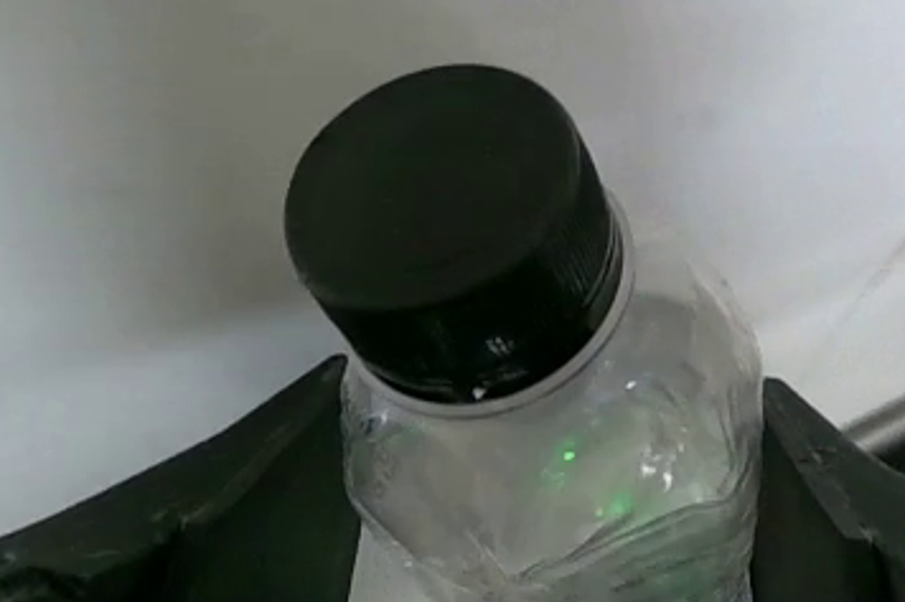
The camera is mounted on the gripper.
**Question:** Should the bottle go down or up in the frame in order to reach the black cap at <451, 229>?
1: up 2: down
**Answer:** 1: up

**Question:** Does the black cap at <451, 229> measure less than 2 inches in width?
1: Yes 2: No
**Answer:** 1: Yes

